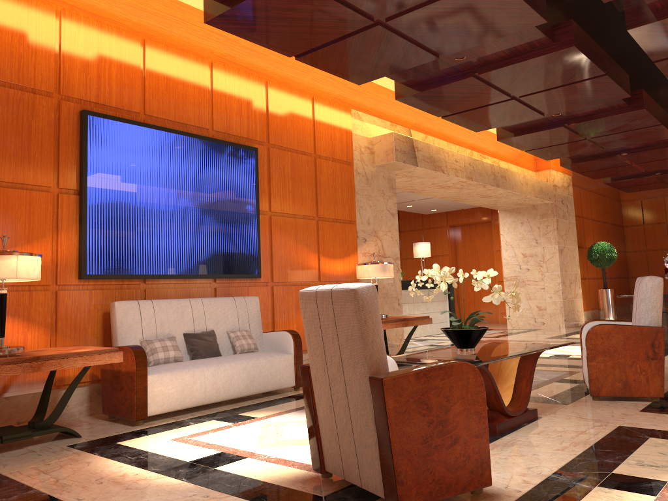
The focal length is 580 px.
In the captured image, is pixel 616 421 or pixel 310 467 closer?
pixel 310 467

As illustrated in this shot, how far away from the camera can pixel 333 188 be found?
7487 millimetres

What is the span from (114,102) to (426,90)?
3526 millimetres

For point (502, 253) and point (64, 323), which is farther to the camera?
point (502, 253)

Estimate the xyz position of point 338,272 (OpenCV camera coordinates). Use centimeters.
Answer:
(5, 57, 738)

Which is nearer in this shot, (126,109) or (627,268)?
(126,109)

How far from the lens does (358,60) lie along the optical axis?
5895 millimetres

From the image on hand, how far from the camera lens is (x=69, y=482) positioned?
3.02m

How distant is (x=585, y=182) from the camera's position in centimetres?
1574

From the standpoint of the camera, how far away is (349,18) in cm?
499

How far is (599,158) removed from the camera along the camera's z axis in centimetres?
1106

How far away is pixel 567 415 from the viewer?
411 centimetres

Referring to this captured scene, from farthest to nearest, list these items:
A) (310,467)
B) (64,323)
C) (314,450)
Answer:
1. (64,323)
2. (310,467)
3. (314,450)

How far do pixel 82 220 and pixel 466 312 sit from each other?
1258 cm

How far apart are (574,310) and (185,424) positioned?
10.8 metres

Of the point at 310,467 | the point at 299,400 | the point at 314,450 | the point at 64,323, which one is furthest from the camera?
the point at 299,400

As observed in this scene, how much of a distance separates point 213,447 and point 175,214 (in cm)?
256

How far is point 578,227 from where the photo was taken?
14.8 metres

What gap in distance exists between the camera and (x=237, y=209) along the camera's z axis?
242 inches

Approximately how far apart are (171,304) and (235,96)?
2467mm

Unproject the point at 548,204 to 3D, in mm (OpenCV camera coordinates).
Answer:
(4765, -507, 12813)

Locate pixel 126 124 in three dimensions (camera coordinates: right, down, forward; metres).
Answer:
(-1.88, -0.94, 5.26)

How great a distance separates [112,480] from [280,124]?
4626mm
